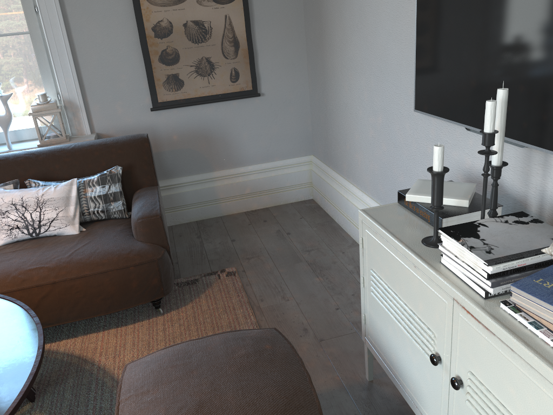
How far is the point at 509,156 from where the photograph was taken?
1.66 meters

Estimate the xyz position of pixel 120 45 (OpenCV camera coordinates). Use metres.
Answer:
(-1.04, -1.05, 3.18)

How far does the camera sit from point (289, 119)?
366 cm

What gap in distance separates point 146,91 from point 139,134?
533 mm

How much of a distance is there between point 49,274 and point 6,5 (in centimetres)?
183

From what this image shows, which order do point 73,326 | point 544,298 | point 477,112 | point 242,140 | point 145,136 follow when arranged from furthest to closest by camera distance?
1. point 242,140
2. point 145,136
3. point 73,326
4. point 477,112
5. point 544,298

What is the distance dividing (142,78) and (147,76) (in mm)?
51

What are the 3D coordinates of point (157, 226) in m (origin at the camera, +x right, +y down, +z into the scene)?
(-0.61, 0.11, 2.46)

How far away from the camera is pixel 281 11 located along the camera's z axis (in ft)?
11.1

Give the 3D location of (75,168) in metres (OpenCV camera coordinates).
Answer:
(-1.16, -0.21, 2.77)

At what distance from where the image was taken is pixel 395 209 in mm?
1682

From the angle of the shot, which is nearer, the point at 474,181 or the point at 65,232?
the point at 474,181

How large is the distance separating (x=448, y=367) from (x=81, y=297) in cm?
170

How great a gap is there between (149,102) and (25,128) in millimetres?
838

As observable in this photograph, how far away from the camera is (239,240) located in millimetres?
3303

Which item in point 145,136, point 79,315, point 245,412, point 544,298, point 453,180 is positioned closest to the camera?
point 544,298

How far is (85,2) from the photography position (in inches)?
120

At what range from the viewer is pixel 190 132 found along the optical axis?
350 cm

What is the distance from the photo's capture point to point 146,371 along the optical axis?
1.51 metres

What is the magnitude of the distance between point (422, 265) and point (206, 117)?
2483mm

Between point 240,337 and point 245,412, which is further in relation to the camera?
point 240,337

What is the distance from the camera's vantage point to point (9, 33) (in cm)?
303

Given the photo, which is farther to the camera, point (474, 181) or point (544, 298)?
point (474, 181)
